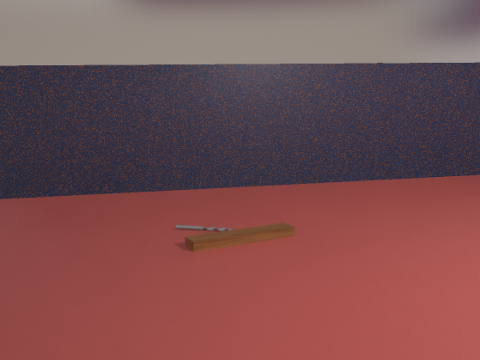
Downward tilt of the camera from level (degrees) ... 9
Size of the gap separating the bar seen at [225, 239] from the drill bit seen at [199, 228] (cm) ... 2.3
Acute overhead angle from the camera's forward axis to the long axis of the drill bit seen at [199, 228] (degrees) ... 75
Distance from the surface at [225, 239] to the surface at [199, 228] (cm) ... 7.1
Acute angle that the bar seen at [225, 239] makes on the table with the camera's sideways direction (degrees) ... 27
